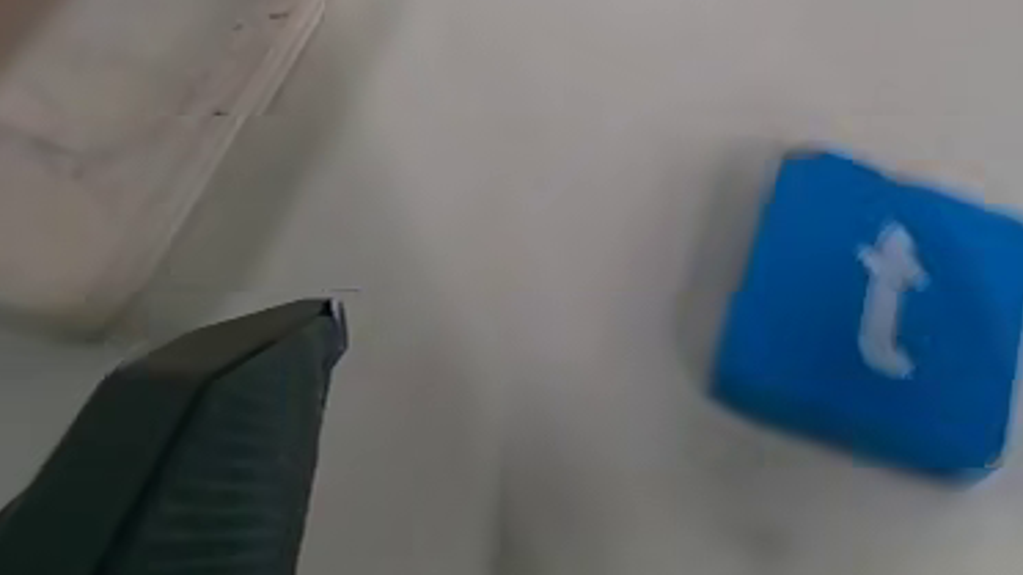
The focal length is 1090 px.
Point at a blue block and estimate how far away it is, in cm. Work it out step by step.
Location: (875, 328)
Opposite edges: (746, 270), (1020, 361)
Size in pixels = √((1020 - 746)² + (361 - 270)²) = 289 px
Physical size ≈ 3.4 cm
Depth = focal length × physical size / size in pixels = 1090 × 3.4 / 289 = 12.8 cm
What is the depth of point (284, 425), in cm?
8.8
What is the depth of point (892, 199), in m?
0.136
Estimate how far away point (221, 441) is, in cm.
7.4
